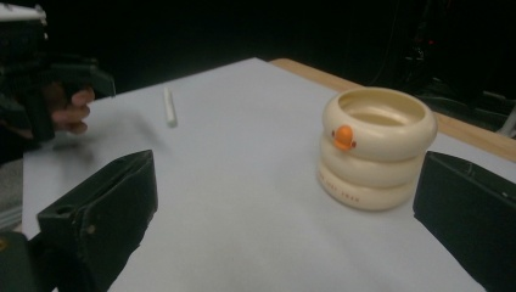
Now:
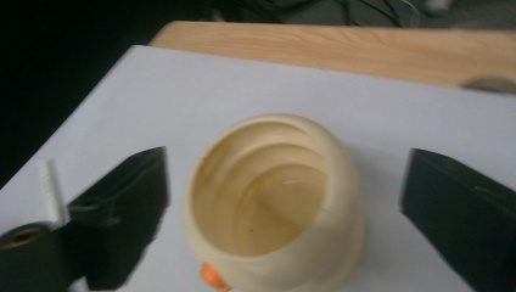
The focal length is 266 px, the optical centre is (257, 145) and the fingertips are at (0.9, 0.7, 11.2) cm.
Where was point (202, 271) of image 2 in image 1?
[340, 129]
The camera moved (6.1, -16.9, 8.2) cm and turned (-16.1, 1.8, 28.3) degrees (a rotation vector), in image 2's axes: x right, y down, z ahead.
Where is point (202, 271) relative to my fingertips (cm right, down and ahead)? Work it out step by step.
Match in image 1: (340, 129)
Lens distortion: small
With the camera's turn undone = (340, 129) rotated by (16.1, -1.8, -28.3) degrees = (300, 15)
Shift in y = 15 - 271 = -256 px
Pixels from centre = 15 - 145 = -130 px
Depth = (focal length * move down - pixels from centre * move ahead) / shift = (266 * (-16.9) - (-130) * 8.2) / (-256) = (-4495.4 - (-1066)) / (-256) = -3429.4 / (-256) = 13.4 cm
Right of the camera = (x - centre x) * depth / focal length = (202 - 257) * 13.4 / 266 = -2.8 cm
Down from the camera = (y - centre y) * depth / focal length = (271 - 145) * 13.4 / 266 = 6.3 cm
Offset = (right, down, depth) - fingertips = (-2.8, 6.3, 13.4) - (0.9, 0.7, 11.2) = (-3.7, 5.6, 2.2) cm
Between the fingers? no
